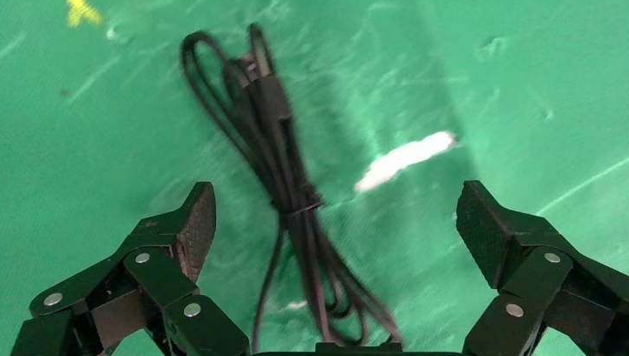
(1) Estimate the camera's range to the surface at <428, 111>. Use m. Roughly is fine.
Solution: around 0.17 metres
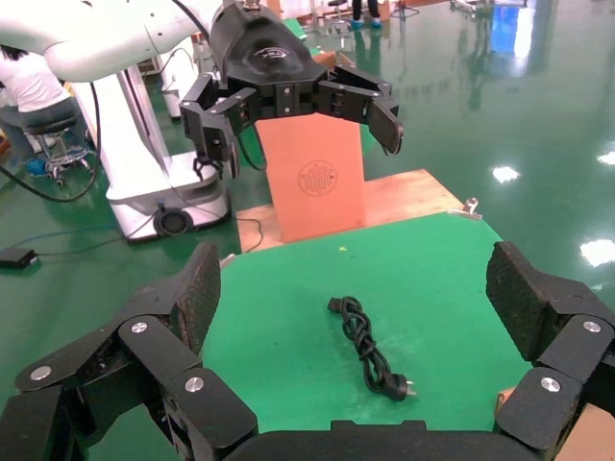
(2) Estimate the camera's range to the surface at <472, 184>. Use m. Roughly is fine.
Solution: around 2.22 metres
